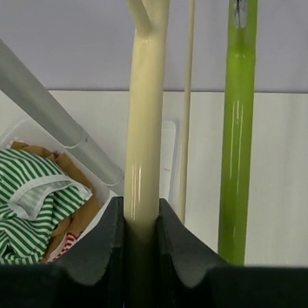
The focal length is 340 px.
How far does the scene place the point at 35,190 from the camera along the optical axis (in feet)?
1.717

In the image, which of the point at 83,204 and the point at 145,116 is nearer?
the point at 145,116

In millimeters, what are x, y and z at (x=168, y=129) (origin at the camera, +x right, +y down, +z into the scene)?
(26, -45, 630)

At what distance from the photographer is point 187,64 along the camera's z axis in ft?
1.896

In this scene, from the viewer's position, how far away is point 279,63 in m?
0.548

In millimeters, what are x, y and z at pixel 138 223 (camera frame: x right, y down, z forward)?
(-5, 23, 111)

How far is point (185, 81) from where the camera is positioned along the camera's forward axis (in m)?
0.629

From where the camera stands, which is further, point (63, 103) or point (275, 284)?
point (63, 103)

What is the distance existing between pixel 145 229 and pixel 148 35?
0.223ft

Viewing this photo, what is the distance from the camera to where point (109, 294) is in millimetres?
68

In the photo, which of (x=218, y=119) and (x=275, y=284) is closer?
(x=275, y=284)

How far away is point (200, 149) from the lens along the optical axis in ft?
2.015

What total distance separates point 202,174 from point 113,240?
1.673 feet

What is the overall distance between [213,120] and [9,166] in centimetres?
36.0

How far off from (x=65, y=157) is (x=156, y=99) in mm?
494

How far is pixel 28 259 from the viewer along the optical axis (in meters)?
0.503

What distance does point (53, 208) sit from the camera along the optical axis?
52.2cm
